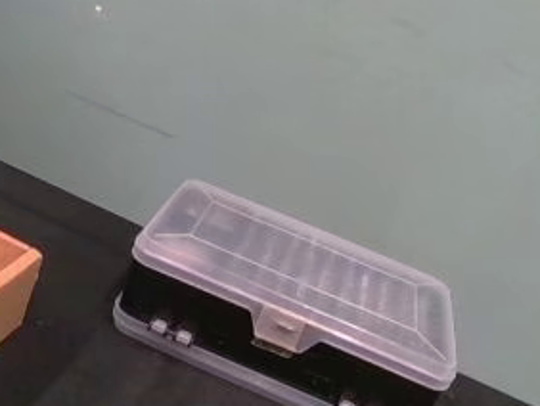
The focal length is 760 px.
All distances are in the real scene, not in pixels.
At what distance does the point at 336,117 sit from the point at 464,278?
7.36 inches

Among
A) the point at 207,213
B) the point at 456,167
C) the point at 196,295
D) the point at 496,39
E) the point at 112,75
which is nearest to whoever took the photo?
the point at 196,295

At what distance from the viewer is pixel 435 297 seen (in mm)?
400

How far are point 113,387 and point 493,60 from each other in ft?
1.452

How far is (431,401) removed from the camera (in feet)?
1.125

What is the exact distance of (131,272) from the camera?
1.132 ft

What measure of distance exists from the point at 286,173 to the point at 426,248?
14.3 centimetres

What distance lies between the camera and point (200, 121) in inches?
28.01

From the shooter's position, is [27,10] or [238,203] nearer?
[238,203]

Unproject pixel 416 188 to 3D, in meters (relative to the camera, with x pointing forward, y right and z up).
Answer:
(0.685, 0.128, 0.013)

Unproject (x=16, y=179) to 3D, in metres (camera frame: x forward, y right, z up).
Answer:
(0.444, -0.154, 0.015)

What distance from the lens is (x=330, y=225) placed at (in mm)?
718

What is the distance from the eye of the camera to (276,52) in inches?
26.44

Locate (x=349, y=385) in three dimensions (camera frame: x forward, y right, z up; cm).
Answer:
(34.7, 3.5, -8.3)

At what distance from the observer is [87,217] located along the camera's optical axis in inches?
17.20

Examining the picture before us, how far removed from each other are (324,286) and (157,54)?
1.299 feet

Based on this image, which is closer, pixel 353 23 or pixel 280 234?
pixel 280 234

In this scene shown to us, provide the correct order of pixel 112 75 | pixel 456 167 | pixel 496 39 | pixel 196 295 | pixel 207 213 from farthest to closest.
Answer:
pixel 112 75
pixel 456 167
pixel 496 39
pixel 207 213
pixel 196 295

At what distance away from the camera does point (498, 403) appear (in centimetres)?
42.9

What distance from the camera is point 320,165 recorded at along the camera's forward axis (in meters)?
0.698

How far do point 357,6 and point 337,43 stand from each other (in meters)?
0.034

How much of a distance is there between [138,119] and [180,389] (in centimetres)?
43.1

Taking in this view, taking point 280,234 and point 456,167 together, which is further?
point 456,167
